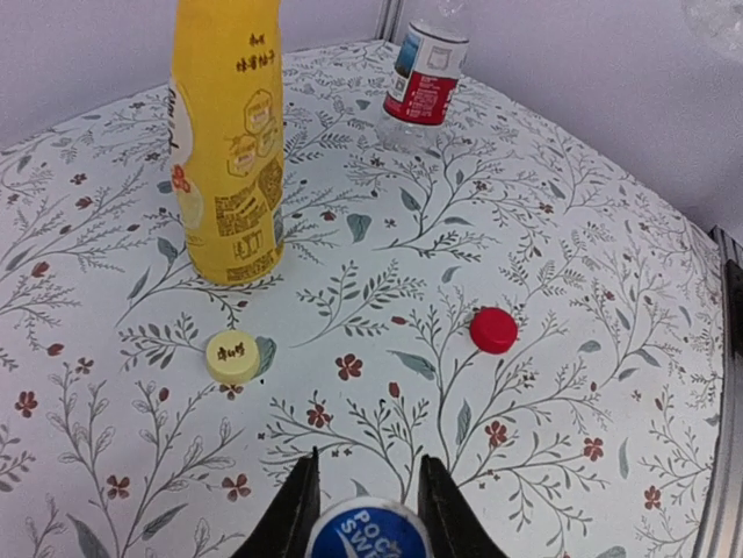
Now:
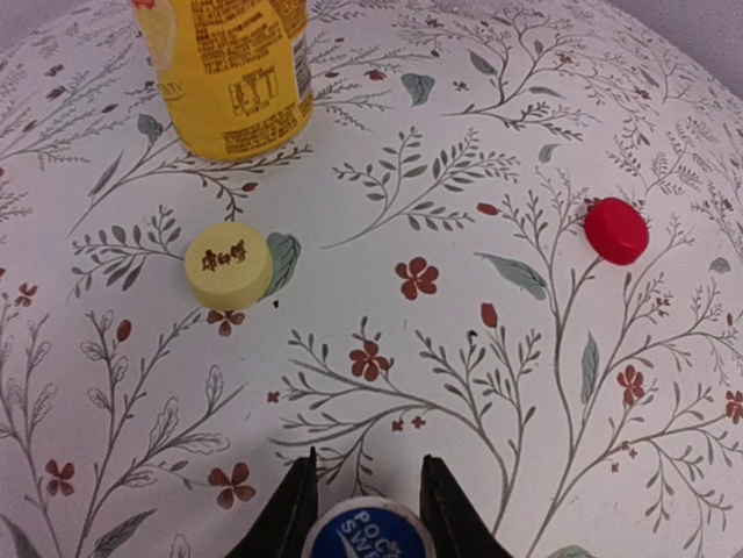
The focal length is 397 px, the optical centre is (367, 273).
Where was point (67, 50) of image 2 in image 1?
[87, 160]
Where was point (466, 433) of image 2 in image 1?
[377, 459]
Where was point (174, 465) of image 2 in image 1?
[200, 476]
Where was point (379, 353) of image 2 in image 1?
[324, 412]
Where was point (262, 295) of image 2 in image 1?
[254, 376]
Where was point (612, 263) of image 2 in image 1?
[488, 353]
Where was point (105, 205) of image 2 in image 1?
[141, 307]
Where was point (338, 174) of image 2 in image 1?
[300, 297]
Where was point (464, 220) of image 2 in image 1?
[382, 328]
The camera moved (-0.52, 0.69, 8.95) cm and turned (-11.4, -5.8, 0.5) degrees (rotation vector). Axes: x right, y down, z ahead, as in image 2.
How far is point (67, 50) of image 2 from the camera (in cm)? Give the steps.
In image 1: (87, 160)
Lens distortion: too large to triangulate
Estimated depth: about 21.3 cm
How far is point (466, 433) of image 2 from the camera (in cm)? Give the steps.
In image 1: (377, 459)
Lens distortion: too large to triangulate
Estimated depth: about 11.5 cm
